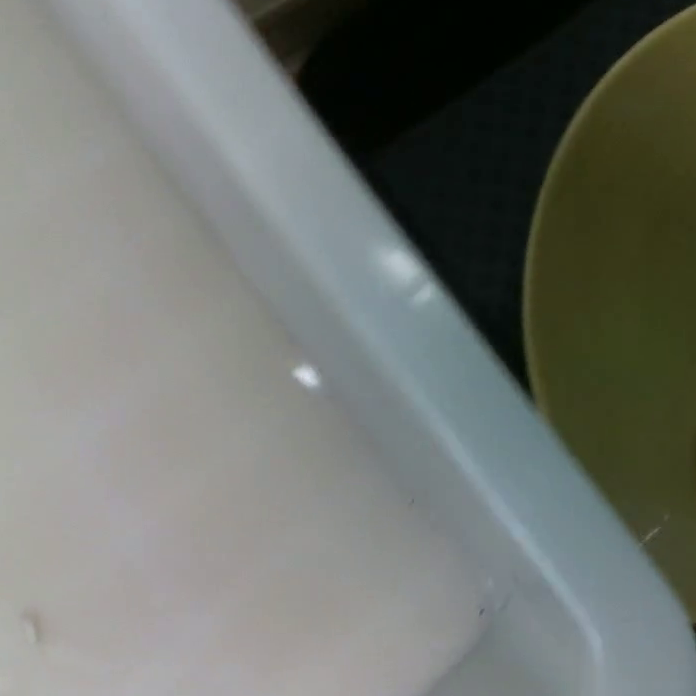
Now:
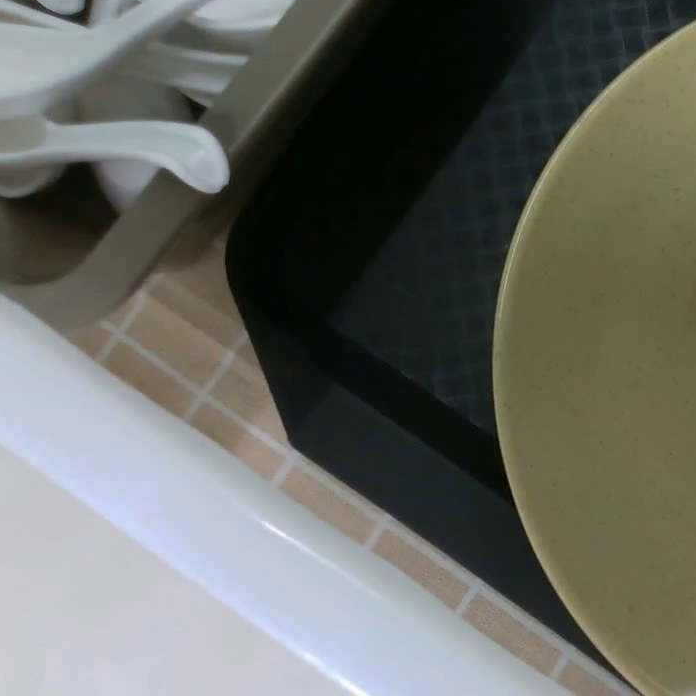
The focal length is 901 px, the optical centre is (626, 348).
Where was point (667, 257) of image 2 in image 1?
[691, 175]
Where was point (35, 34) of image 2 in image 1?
out of view
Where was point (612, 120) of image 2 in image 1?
[685, 34]
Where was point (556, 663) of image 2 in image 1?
hidden
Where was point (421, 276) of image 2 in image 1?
[458, 147]
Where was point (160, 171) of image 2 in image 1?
out of view
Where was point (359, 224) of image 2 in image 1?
[415, 87]
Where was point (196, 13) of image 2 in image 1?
out of view
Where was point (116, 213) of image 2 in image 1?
hidden
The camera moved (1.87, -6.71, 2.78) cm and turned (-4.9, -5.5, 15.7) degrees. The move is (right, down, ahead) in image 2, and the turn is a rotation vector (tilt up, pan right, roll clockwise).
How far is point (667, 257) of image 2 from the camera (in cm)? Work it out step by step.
Match in image 1: (691, 175)
Lens distortion: small
Without the rotation = (691, 175) rotated by (4.9, 5.5, -15.7) degrees = (718, 69)
Shift in y = 69 − 257 = -188 px
Pixels from centre = 69 − 348 = -279 px
Depth = (focal length × move down − pixels from centre × move ahead) / shift = (901 × (-6.71) − (-279) × 2.78) / (-188) = (-6045.71 − (-775.62)) / (-188) = -5270.09 / (-188) = 28.0 cm
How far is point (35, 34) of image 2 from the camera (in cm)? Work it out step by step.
Match in image 1: out of view, so can't triangulate
Estimated depth ≈ 29.0 cm
